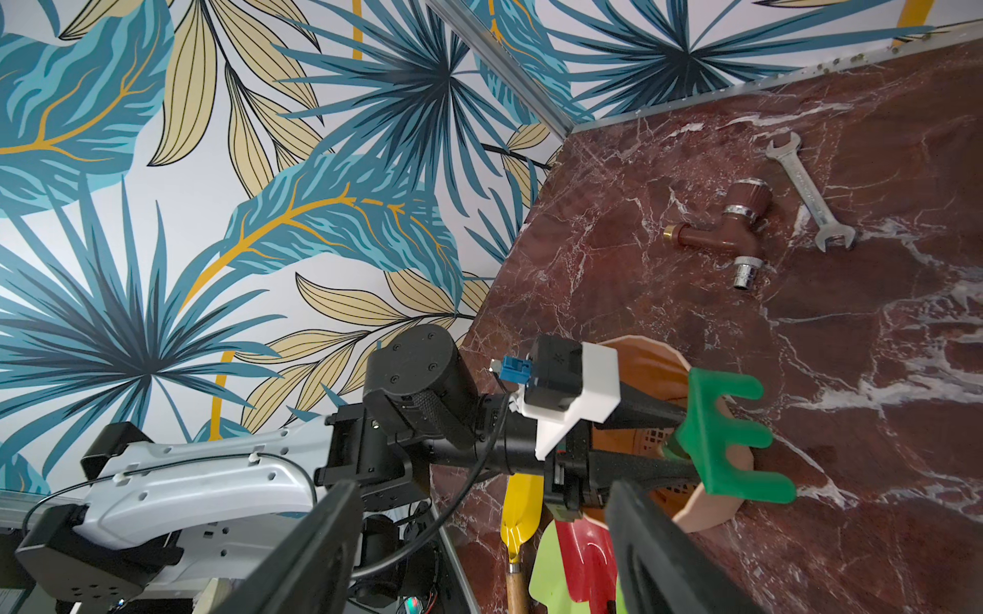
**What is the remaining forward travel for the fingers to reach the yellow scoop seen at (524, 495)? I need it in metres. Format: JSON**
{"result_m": 0.227}

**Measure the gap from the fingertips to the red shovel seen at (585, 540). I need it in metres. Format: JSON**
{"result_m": 0.350}

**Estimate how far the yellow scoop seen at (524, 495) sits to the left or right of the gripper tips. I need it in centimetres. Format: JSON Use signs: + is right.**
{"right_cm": 4.9}

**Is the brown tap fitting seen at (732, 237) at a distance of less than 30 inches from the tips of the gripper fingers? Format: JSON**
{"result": true}

